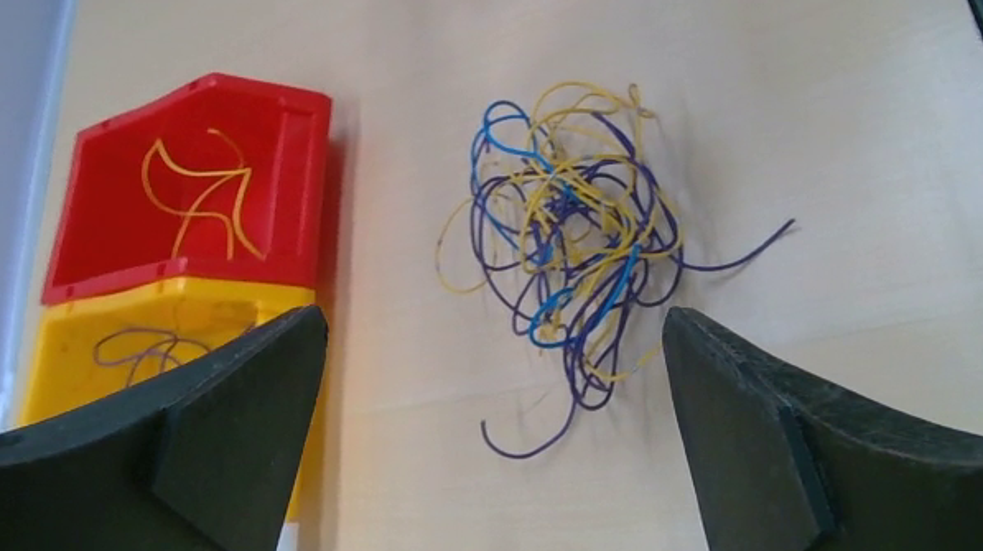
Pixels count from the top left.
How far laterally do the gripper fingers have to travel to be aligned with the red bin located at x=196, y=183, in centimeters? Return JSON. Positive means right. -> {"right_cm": -22.4}
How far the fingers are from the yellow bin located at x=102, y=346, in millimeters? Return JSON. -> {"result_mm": 359}
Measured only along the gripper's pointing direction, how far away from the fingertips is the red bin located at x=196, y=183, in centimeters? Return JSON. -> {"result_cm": 24.6}
